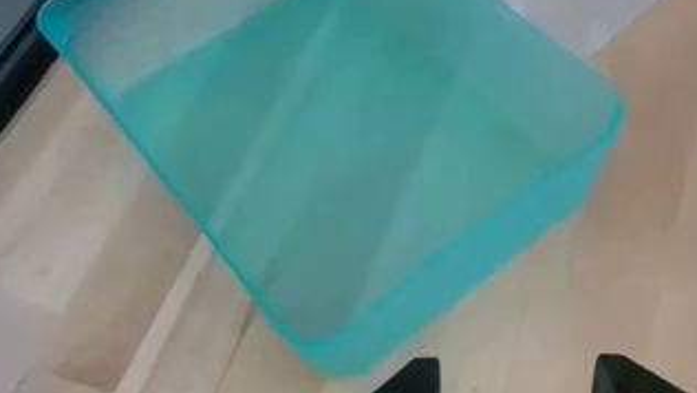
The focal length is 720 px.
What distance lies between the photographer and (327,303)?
35.6 centimetres

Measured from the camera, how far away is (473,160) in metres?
0.391

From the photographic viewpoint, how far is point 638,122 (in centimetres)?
38.8

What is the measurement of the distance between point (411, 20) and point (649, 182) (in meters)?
0.173

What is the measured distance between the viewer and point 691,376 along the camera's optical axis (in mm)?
305

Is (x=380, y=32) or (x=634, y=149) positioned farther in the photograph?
(x=380, y=32)

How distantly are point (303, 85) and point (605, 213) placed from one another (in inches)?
7.53

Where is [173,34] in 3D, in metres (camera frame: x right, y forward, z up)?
(-0.101, 0.451, 0.094)

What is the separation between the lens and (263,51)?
1.499 ft

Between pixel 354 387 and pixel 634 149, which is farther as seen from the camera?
pixel 634 149

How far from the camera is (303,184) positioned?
1.308 ft

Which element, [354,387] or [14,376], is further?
[14,376]

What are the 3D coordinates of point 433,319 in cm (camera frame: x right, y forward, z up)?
(4.1, 34.0, -5.9)

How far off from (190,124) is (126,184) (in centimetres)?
5.0

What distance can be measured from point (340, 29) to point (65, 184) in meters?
0.184

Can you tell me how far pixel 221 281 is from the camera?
37.3 cm

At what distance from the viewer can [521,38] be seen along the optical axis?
0.360m

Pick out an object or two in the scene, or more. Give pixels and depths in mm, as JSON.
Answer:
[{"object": "teal tray", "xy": [334, 155], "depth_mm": 406}]
